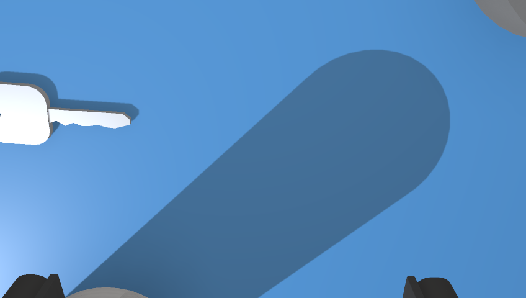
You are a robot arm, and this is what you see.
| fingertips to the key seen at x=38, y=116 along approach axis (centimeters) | 6.6 |
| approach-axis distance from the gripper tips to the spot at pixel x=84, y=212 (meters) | 0.069 |
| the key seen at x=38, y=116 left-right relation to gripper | left |
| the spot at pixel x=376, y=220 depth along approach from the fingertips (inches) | 3.1 |
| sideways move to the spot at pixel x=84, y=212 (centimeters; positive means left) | +7.8 |
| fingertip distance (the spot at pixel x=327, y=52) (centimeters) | 10.2 |
